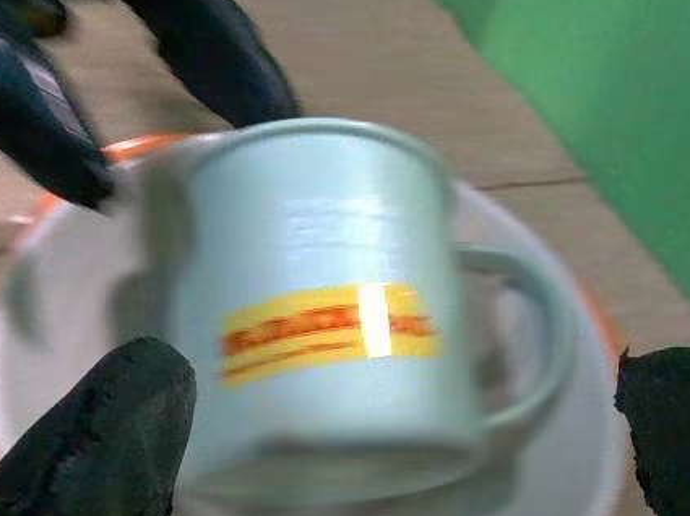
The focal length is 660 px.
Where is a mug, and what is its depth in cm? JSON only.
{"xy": [317, 313], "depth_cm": 14.7}
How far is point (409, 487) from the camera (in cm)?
17.9
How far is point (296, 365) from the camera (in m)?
0.144
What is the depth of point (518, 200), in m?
0.338
